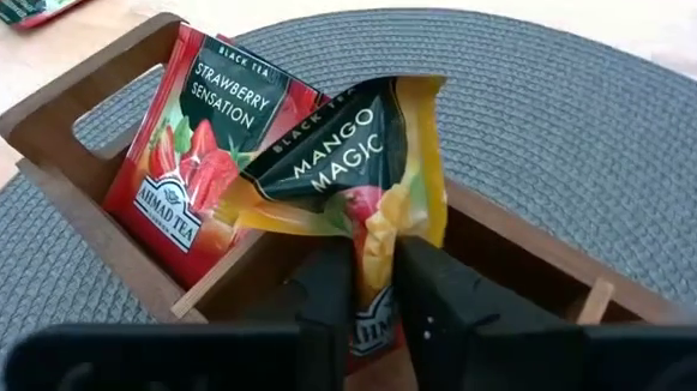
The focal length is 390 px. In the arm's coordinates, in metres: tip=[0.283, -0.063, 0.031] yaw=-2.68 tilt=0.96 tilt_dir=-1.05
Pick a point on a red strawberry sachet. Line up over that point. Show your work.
Red strawberry sachet: pixel (196, 139)
Spot straight below the gripper: (373, 244)
Offset right in the image: about -0.054 m
Offset up in the image: about 0.033 m
Image right, in the arm's axes = (cos(yaw), sin(yaw)) = (cos(-2.68), sin(-2.68)) = (-0.895, -0.445)
Image up, in the arm's axes = (-sin(yaw), cos(yaw)) = (0.445, -0.895)
Move = offset right * image right + offset up * image up = -0.054 * (-0.895, -0.445) + 0.033 * (0.445, -0.895) = (0.063, -0.006) m
Target = tip + move = (0.283, -0.063) + (0.063, -0.006) = (0.346, -0.069) m
Distance to move = sqrt(0.063^2 + (-0.006)^2) = 0.063 m
Lined up already (within 0.02 m)? 0.063 >= 0.02, so no
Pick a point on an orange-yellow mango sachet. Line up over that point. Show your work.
Orange-yellow mango sachet: pixel (362, 169)
Spot straight below the gripper: (373, 244)
Offset right in the image: about -0.002 m
Offset up in the image: about 0.007 m
Image right, in the arm's axes = (cos(yaw), sin(yaw)) = (cos(-2.68), sin(-2.68)) = (-0.895, -0.445)
Image up, in the arm's axes = (-sin(yaw), cos(yaw)) = (0.445, -0.895)
Move = offset right * image right + offset up * image up = -0.002 * (-0.895, -0.445) + 0.007 * (0.445, -0.895) = (0.005, -0.005) m
Target = tip + move = (0.283, -0.063) + (0.005, -0.005) = (0.288, -0.068) m
Distance to move = sqrt(0.005^2 + (-0.005)^2) = 0.007 m
Lined up already (within 0.02 m)? 0.007 < 0.02, so yes
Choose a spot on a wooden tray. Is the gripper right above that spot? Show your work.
Wooden tray: pixel (76, 110)
Spot straight below the gripper: (373, 244)
Offset right in the image: about -0.094 m
Offset up in the image: about 0.041 m
Image right, in the arm's axes = (cos(yaw), sin(yaw)) = (cos(-2.68), sin(-2.68)) = (-0.895, -0.445)
Image up, in the arm's axes = (-sin(yaw), cos(yaw)) = (0.445, -0.895)
Move = offset right * image right + offset up * image up = -0.094 * (-0.895, -0.445) + 0.041 * (0.445, -0.895) = (0.102, 0.005) m
Target = tip + move = (0.283, -0.063) + (0.102, 0.005) = (0.385, -0.058) m
Distance to move = sqrt(0.102^2 + 0.005^2) = 0.102 m
Lined up (within 0.02 m)? 0.102 >= 0.02, so no
